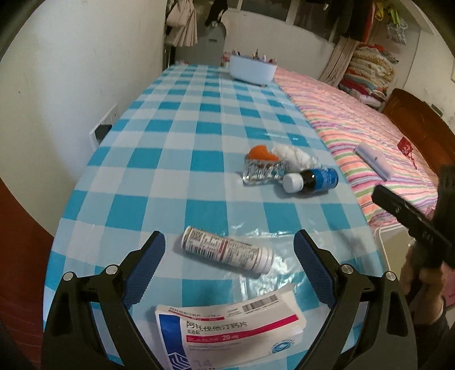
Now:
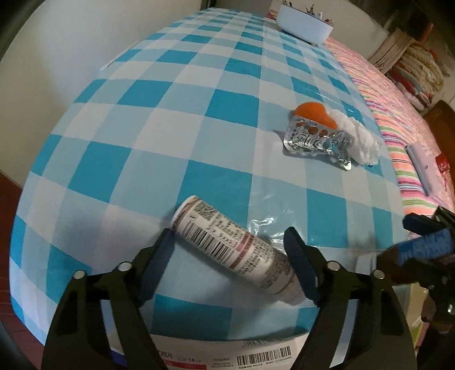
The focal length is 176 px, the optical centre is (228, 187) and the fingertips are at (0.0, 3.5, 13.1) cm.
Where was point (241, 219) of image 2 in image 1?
[225, 228]
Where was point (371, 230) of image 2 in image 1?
[323, 219]
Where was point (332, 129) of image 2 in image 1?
[275, 161]
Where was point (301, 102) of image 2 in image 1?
[251, 147]
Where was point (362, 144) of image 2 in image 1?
[300, 163]
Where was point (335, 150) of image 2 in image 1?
[282, 174]
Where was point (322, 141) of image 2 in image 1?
[270, 171]
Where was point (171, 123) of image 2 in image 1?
[170, 178]
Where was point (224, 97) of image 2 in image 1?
[199, 155]
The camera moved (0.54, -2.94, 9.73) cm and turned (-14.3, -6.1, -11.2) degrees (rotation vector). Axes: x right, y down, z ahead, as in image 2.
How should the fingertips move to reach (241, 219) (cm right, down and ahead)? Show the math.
In image 1: (225, 228)
Lens distortion: small
Corrected for the turn = (225, 228) rotated by (14.3, 6.1, 11.2) degrees = (240, 184)
Shift in y = 184 - 219 = -35 px
Pixels from centre = 184 - 187 = -3 px
Depth = (focal length * move down - pixels from centre * move ahead) / shift = (176 * (-2.94) - (-3) * 9.73) / (-35) = (-517.44 - (-29.19)) / (-35) = -488.25 / (-35) = 13.9 cm
Right of the camera = (x - centre x) * depth / focal length = (241 - 228) * 13.9 / 176 = 1.0 cm
Down from the camera = (y - centre y) * depth / focal length = (219 - 187) * 13.9 / 176 = 2.5 cm
From the fingertips = (right, down, depth) - fingertips = (1.0, 2.5, 13.9) - (0.0, 3.5, 13.1) = (1.0, -1.0, 0.8) cm
Between the fingers? maybe
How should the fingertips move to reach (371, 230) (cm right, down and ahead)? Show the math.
In image 1: (323, 219)
Lens distortion: too large to triangulate
Estimated depth: about 15.7 cm
Right of the camera: about 17.7 cm
Down from the camera: about 5.3 cm
From the fingertips = (right, down, depth) - fingertips = (17.7, 5.3, 15.7) - (0.0, 3.5, 13.1) = (17.7, 1.8, 2.6) cm
Between the fingers? no
